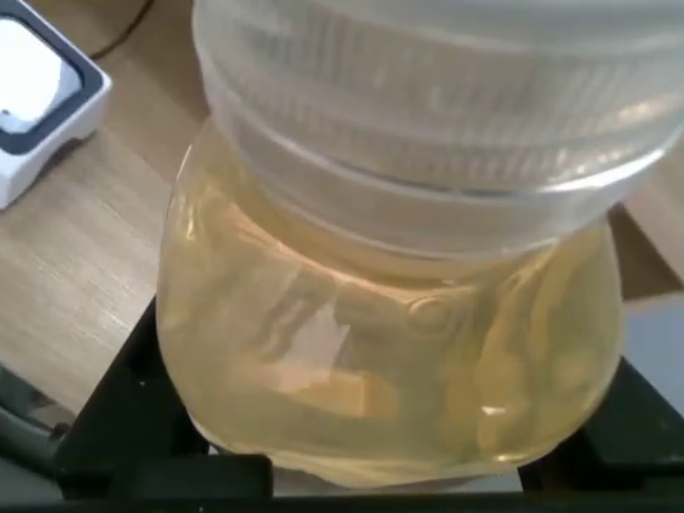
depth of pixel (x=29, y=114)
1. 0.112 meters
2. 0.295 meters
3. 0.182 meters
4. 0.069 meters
2
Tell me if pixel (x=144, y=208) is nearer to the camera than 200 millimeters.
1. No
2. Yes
1
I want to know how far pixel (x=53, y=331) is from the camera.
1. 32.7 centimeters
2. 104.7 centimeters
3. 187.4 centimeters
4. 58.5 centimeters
1
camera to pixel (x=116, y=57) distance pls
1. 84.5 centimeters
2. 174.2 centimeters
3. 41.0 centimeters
3
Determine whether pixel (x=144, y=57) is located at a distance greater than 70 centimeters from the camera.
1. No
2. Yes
1
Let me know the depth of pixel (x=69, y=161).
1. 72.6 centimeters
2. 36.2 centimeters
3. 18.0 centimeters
2
